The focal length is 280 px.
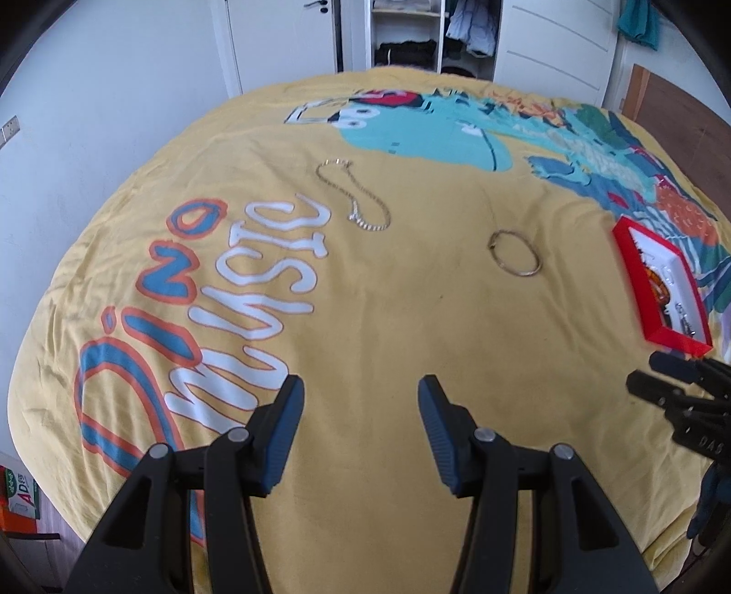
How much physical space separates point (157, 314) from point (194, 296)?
0.047 m

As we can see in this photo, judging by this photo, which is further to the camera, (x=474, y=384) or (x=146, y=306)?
(x=146, y=306)

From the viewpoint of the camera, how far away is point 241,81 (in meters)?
1.487

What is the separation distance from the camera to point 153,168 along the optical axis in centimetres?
47.4

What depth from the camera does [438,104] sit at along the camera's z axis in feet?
1.788

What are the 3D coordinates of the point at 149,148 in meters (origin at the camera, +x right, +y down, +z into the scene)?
(-1.183, -0.890, 1.029)

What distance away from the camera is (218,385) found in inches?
7.63

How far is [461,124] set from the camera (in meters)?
0.483

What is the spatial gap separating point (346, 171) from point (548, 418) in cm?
38.5

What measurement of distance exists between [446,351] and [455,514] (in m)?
0.130

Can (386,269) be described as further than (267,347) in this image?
Yes

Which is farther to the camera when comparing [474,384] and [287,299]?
[287,299]

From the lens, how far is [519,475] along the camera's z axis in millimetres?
61

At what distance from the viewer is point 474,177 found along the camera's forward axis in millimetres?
358

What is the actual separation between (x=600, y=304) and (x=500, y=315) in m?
0.151

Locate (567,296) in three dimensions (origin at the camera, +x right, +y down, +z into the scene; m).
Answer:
(0.226, -0.013, 0.248)

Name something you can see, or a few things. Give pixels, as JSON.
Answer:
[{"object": "chain", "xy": [354, 197]}]

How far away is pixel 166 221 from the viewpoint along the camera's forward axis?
12.81 inches
